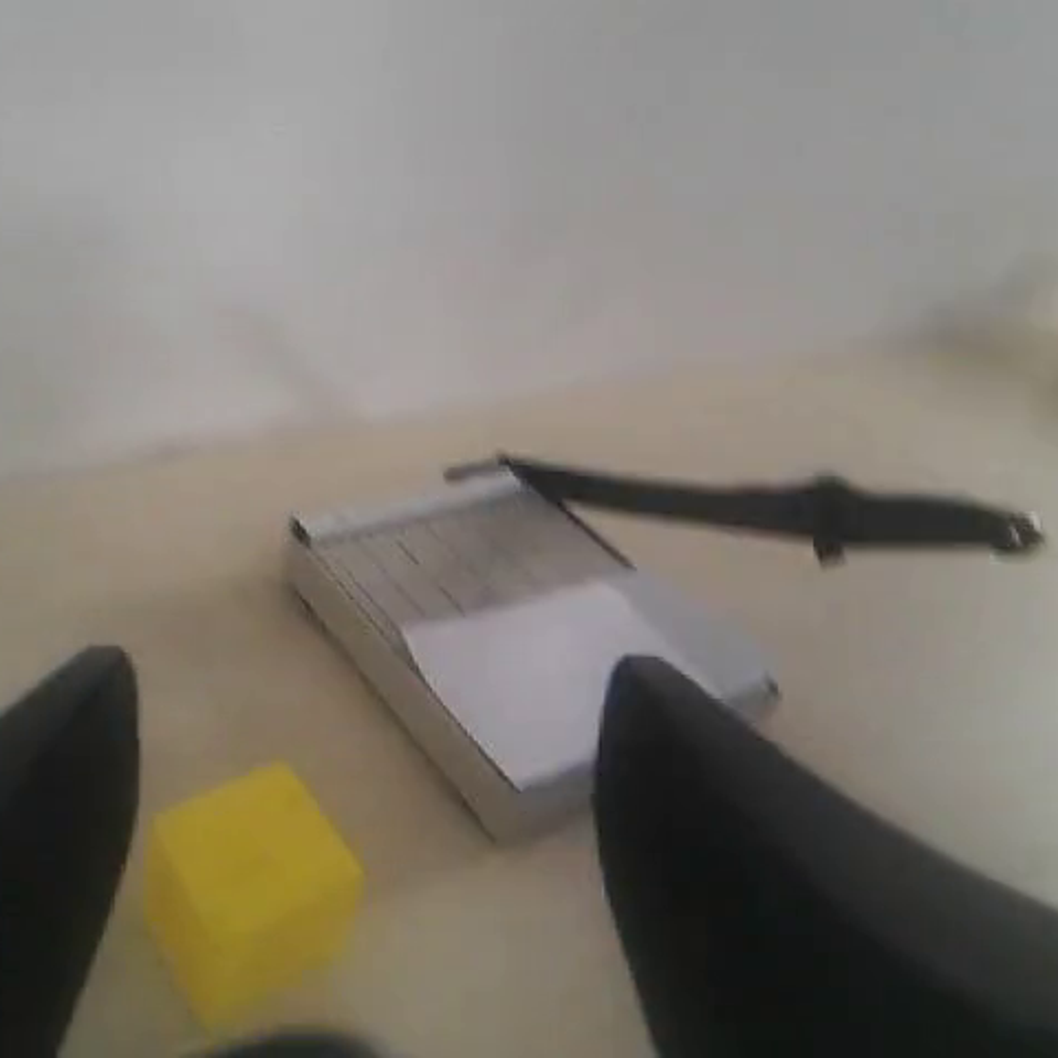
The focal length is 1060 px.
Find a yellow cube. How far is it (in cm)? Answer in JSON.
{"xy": [250, 871], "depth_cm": 40.4}
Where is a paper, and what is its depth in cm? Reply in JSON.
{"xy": [519, 671], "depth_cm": 54.9}
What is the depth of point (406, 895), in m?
0.472
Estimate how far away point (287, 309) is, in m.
0.706
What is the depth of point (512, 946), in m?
0.461
